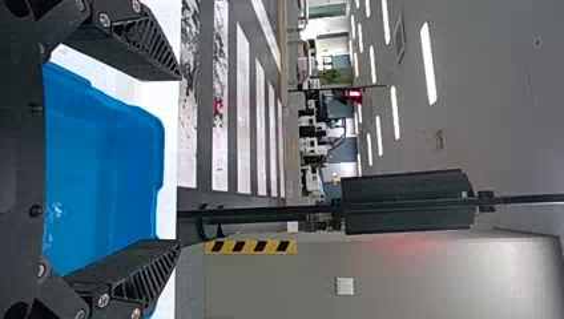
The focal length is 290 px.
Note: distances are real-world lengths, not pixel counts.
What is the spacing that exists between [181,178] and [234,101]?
5.404 feet

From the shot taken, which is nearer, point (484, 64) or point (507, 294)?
point (507, 294)

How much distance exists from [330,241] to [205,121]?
154.3 centimetres

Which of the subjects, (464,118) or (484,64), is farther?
(464,118)

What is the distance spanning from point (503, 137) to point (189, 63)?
116.39 inches

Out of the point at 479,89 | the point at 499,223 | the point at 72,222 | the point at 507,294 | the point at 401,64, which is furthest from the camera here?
the point at 401,64

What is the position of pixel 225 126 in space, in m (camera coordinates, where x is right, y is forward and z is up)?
(-0.672, 3.214, 0.350)

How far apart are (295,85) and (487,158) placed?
522.9cm

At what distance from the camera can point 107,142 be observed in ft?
1.539

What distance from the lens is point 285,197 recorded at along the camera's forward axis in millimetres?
6799

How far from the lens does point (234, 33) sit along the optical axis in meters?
3.726

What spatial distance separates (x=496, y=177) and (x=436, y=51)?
6.798 ft

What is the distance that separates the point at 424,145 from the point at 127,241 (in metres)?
4.651

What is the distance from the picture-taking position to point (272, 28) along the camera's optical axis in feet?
20.701

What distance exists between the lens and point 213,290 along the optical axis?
2.415 m

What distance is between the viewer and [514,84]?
2572 millimetres

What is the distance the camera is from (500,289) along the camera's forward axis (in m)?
2.077

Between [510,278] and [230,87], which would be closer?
[510,278]

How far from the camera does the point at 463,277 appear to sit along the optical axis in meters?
2.127

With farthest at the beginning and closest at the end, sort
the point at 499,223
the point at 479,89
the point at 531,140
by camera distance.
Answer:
the point at 479,89 → the point at 499,223 → the point at 531,140

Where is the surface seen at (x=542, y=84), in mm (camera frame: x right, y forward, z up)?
(2028, 2268, 587)

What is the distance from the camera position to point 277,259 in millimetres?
2378

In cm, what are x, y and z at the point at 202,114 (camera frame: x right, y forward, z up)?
(-75.7, 263.0, 39.6)
